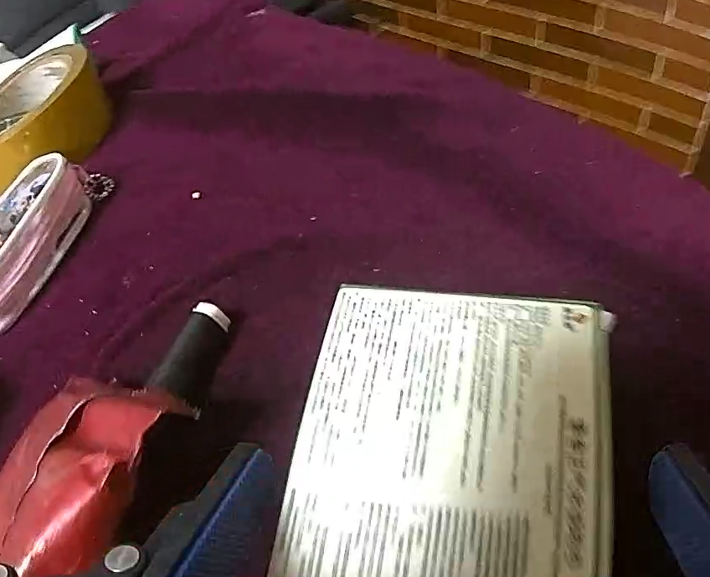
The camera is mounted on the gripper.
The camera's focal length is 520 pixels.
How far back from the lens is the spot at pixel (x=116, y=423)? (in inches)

4.8 in, roughly.

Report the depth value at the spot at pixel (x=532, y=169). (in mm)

Maybe 205 mm.

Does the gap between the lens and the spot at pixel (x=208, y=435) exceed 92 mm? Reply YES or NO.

YES.

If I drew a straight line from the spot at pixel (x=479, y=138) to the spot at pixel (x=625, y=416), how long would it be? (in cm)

That's roughly 13.9 cm.

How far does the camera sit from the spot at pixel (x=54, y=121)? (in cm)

It's roughly 26.1 cm from the lens.

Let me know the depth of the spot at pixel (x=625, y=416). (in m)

0.138 m from the camera.

